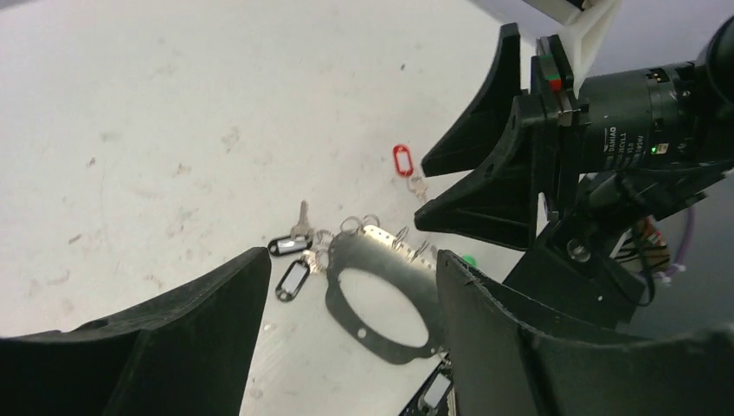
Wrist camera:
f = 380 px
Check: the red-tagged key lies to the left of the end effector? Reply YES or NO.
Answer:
NO.
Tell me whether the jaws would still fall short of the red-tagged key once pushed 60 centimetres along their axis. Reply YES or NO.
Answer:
NO.
